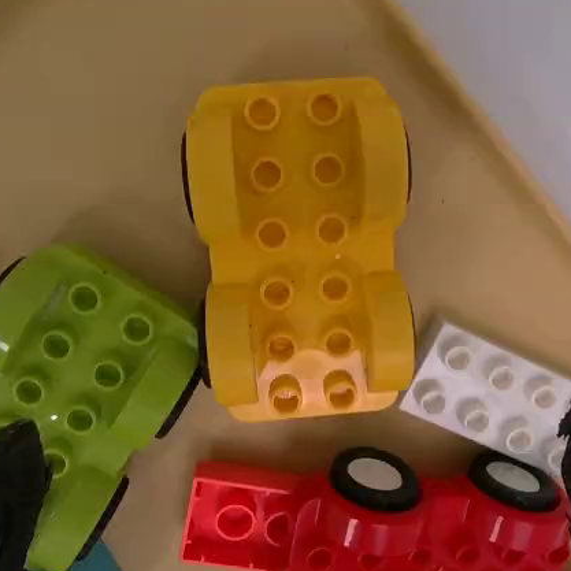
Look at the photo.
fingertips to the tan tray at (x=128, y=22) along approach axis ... 4 inches
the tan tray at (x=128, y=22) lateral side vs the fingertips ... Left
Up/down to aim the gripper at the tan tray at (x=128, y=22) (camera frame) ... Up
